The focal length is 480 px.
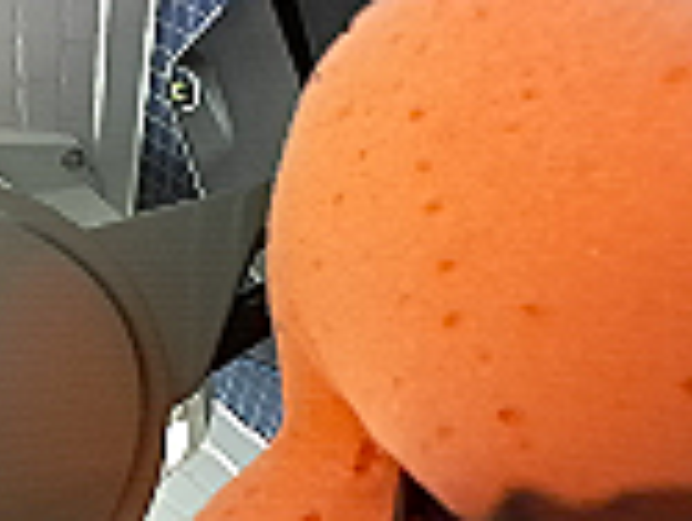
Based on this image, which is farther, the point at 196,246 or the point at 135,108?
the point at 135,108

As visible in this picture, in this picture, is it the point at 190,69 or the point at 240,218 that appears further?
the point at 190,69

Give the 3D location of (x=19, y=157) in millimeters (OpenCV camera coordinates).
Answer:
(-617, -194, 943)

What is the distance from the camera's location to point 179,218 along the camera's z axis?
0.21 meters

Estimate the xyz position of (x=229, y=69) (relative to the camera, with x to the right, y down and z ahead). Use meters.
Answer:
(-0.145, -0.240, 0.617)

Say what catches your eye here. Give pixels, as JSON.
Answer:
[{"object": "sponge", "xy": [556, 252]}]

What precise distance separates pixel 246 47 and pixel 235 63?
28 mm

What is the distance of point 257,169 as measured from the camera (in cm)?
61.7

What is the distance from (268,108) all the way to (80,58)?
0.61m

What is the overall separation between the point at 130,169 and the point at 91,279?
1.07m

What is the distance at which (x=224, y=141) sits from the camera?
0.65 m

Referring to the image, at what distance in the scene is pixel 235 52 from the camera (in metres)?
0.61

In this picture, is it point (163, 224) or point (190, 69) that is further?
point (190, 69)

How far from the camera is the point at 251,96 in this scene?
60.3cm

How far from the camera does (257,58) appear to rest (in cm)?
58.7

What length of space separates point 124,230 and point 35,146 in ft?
3.09

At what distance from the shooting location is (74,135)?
1.03 metres

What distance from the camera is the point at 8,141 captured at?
936 millimetres
